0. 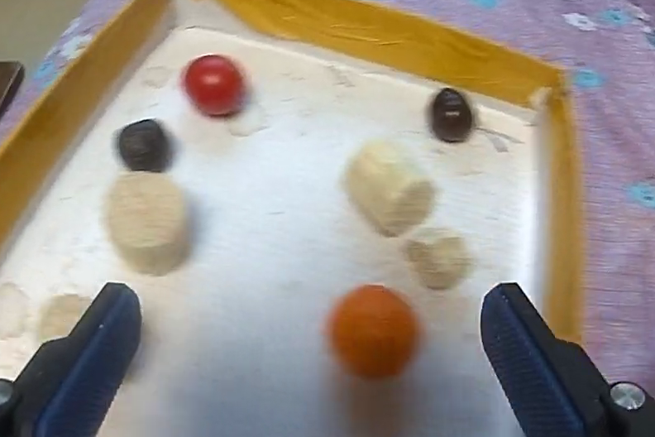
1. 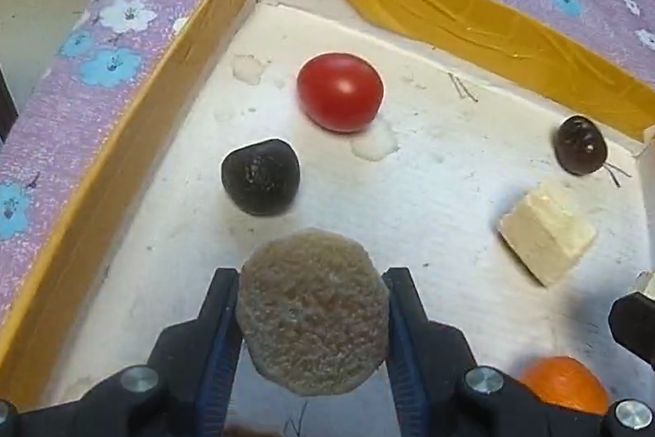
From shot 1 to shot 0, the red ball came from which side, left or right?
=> right
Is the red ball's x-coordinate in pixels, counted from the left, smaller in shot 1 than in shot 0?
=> no
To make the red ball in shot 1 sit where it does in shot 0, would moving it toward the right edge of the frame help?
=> no
